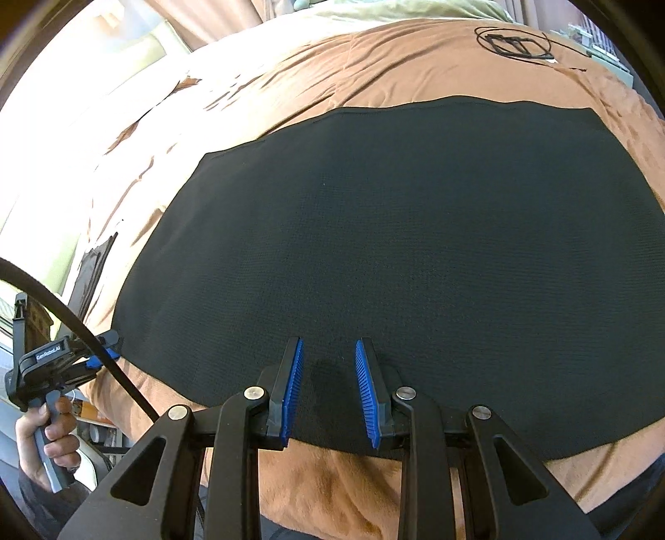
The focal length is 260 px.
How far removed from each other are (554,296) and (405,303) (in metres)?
0.092

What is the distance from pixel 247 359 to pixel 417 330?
4.25 inches

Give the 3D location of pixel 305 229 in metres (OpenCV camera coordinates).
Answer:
(-0.019, -0.038, 0.189)

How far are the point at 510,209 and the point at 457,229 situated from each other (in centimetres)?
4.4

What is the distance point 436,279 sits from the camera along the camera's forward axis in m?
0.141

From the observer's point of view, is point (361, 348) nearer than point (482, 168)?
Yes

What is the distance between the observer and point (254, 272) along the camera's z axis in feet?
0.619

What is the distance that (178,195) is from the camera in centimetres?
31.3

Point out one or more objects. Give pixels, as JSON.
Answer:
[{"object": "coiled black cable", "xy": [513, 42]}]

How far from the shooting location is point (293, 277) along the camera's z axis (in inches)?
6.90

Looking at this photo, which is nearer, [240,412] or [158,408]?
[240,412]

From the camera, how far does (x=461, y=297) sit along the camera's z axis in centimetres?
13.2

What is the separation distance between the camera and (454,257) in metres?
0.142

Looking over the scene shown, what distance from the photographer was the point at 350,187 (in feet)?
0.632

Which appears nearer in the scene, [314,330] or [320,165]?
[314,330]

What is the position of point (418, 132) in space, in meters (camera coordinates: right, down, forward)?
(0.078, -0.133, 0.196)

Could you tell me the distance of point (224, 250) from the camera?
0.214 m

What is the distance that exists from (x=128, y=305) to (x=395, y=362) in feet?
0.991
